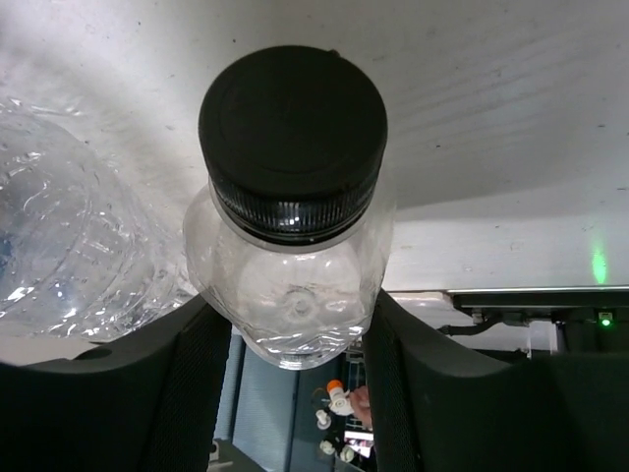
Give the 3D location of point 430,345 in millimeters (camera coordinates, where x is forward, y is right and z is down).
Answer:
(82, 25, 22)

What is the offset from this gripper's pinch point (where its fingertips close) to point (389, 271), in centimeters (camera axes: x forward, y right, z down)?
(12.0, 5.9, 0.4)

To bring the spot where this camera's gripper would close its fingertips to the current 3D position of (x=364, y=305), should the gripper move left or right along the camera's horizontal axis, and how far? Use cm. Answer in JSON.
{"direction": "right", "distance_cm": 1.9}

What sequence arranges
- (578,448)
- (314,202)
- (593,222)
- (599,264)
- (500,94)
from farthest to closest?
1. (599,264)
2. (593,222)
3. (500,94)
4. (314,202)
5. (578,448)

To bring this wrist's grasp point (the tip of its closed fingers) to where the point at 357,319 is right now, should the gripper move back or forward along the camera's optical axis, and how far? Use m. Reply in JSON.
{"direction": "back", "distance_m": 0.045}

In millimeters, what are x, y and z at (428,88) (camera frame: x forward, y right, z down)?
(89, 27, -36)

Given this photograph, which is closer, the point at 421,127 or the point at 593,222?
the point at 421,127

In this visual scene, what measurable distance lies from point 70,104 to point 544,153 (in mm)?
137

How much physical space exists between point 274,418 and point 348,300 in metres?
4.289

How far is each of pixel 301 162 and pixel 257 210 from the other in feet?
0.041

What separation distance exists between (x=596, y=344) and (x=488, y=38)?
0.253m

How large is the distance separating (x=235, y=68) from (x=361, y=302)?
0.207 ft

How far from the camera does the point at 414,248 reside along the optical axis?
0.209 meters

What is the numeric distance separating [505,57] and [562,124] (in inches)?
1.22

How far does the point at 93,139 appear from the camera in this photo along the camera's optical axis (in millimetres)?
127

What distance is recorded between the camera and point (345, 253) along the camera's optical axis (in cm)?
9.2

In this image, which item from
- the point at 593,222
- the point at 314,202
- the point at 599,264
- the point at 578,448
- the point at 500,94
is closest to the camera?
the point at 578,448

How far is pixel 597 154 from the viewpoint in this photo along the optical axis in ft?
0.353

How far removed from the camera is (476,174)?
4.93 inches

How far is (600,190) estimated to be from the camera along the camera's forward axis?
127 millimetres

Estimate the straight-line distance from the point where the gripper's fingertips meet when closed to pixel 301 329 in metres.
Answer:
0.045

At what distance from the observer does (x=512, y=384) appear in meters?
0.041

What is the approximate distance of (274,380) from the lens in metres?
4.104

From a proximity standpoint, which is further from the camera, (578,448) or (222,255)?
(222,255)

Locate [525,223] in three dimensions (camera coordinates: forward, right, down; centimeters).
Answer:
(16.1, 8.8, -0.8)

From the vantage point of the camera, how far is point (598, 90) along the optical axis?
0.084 m

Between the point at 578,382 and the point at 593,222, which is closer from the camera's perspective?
the point at 578,382
